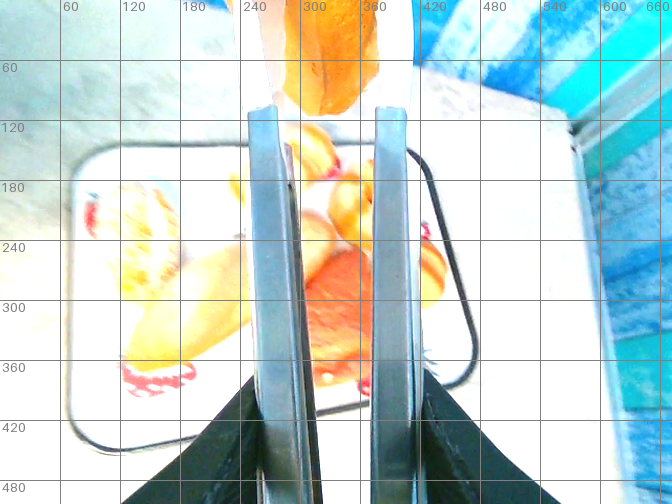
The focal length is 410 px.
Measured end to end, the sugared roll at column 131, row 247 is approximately 3.6 in.
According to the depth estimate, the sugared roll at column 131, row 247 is 12.3 in from the camera.
